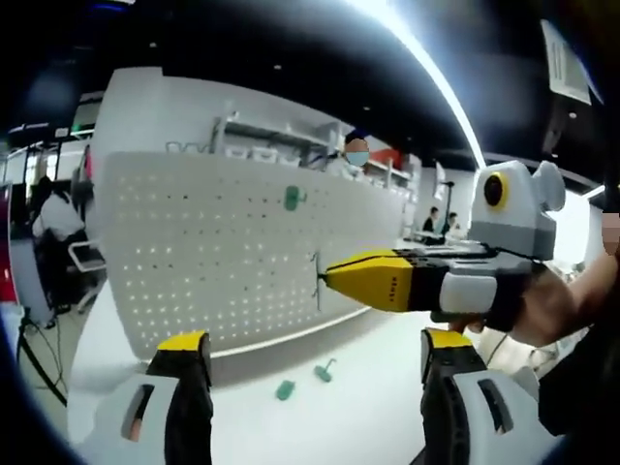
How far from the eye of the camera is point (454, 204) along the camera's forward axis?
14.097 feet

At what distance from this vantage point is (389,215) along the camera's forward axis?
56.1cm

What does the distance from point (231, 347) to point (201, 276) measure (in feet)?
0.564

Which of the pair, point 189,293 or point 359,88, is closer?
point 189,293

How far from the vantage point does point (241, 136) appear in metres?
2.390

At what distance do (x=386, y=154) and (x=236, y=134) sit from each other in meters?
3.084

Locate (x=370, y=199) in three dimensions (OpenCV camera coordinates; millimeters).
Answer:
(141, -94, 489)

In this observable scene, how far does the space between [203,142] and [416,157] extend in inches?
184.41

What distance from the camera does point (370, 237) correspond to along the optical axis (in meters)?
0.526

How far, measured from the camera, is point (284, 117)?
9.071ft

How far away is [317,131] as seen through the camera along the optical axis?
3122 millimetres

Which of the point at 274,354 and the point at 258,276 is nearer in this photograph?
the point at 258,276

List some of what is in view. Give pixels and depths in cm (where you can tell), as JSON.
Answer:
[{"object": "small hook", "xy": [317, 280]}, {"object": "white pegboard", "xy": [223, 252], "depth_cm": 30.7}, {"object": "table", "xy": [368, 407], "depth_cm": 26.0}]

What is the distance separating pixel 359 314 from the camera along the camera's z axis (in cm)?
58.7

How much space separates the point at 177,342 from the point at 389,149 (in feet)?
15.716

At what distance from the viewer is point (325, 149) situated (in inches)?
112.94

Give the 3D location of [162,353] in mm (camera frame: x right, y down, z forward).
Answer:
(-71, 55, 66)
